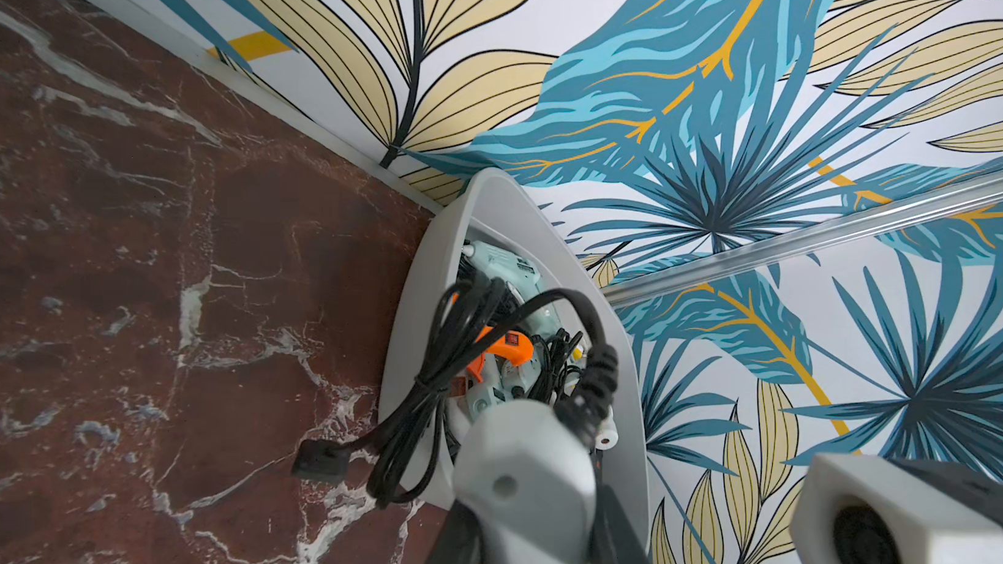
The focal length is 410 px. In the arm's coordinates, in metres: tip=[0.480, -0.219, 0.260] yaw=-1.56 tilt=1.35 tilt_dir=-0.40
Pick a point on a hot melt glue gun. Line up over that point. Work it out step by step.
Hot melt glue gun: at (523, 470)
Going straight down, the gripper lands at: (80, 547)
Gap right in the image ≈ -0.022 m, ignoring height (the point only appears right of the landing spot because of the viewpoint)
Gap up in the image ≈ 0.000 m
Image right, in the arm's axes = (cos(yaw), sin(yaw)) = (cos(-1.56), sin(-1.56)) = (0.011, -1.000)
Image up, in the arm's axes = (-sin(yaw), cos(yaw)) = (1.000, 0.011)
Move = gap right * image right + gap up * image up = -0.022 * (0.011, -1.000) + 0.000 * (1.000, 0.011) = (0.000, 0.022) m
Target = tip + move = (0.480, -0.219) + (0.000, 0.022) = (0.480, -0.197) m
Distance to move = sqrt(0.000^2 + 0.022^2) = 0.022 m
Already lined up (within 0.02 m)? 0.022 >= 0.02, so no
